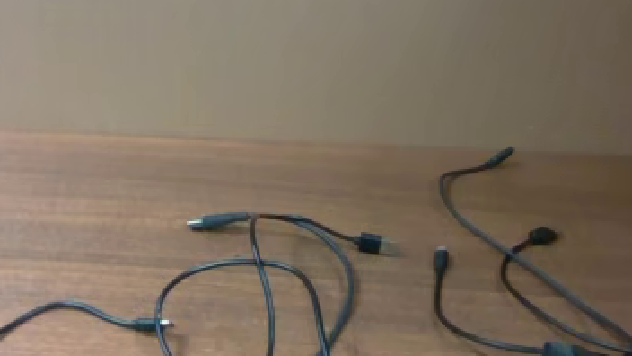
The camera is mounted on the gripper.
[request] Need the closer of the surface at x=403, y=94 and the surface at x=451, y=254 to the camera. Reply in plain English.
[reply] It's the surface at x=451, y=254.
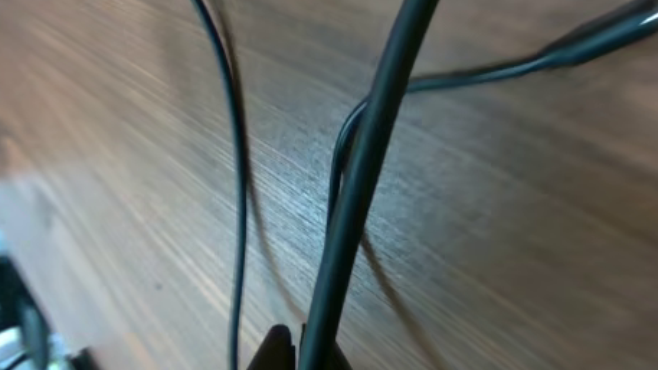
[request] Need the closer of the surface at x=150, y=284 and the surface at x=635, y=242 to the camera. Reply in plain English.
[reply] It's the surface at x=635, y=242.
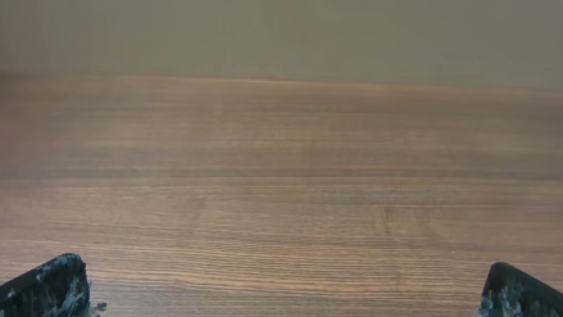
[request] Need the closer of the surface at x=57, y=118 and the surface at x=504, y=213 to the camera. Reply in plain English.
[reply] It's the surface at x=504, y=213.
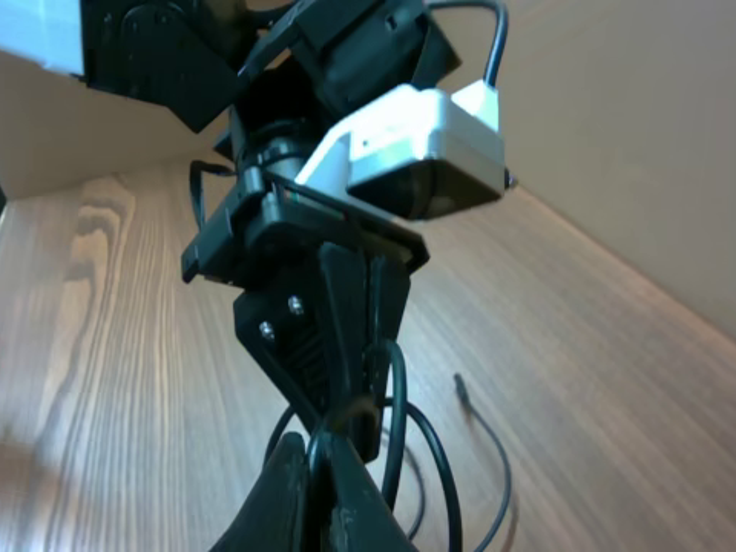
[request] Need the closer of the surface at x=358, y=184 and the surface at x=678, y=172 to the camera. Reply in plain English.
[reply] It's the surface at x=358, y=184.
